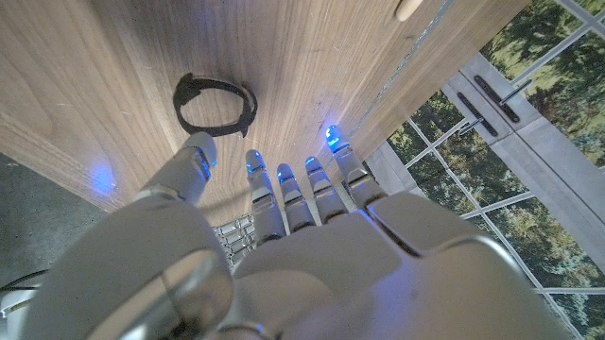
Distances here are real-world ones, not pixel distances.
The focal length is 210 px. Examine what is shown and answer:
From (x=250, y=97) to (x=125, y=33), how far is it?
117 millimetres

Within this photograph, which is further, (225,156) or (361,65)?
(225,156)

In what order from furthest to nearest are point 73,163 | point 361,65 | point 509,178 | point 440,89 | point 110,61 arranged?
point 440,89 > point 509,178 > point 361,65 > point 73,163 > point 110,61

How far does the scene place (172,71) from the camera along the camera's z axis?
172mm

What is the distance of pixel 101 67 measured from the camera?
0.478 feet

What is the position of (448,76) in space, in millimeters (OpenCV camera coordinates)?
(357, -213, 500)

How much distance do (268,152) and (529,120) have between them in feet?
1.696

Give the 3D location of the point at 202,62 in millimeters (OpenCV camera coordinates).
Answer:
(-80, -87, 178)

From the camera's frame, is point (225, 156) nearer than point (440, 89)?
Yes

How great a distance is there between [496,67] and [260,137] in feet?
1.662

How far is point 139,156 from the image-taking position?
0.770ft

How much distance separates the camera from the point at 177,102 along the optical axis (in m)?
0.198

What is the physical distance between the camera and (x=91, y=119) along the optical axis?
6.78 inches

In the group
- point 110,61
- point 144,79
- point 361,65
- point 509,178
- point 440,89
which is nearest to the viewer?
point 110,61

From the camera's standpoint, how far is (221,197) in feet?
1.479

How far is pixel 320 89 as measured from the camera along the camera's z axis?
0.956ft

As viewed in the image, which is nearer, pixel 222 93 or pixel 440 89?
pixel 222 93

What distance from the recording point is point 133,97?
175mm

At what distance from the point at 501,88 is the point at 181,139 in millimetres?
607

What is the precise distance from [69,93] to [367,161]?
83.9cm

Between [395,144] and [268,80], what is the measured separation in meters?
0.607

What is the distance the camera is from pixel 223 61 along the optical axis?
0.186 meters

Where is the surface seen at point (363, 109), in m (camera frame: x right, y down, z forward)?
(0.130, -0.119, 0.417)
